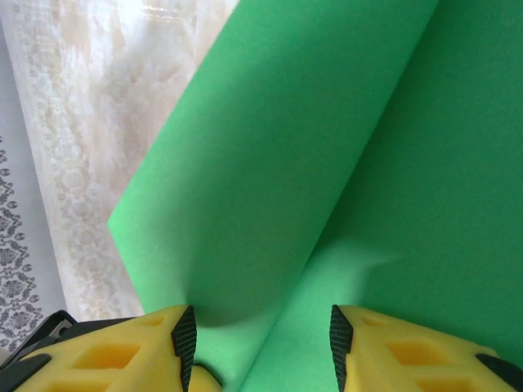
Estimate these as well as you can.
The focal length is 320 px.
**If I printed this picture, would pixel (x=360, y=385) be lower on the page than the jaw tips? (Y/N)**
Y

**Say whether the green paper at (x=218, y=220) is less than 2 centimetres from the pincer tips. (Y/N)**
N

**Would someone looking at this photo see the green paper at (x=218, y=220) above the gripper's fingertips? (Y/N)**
Y

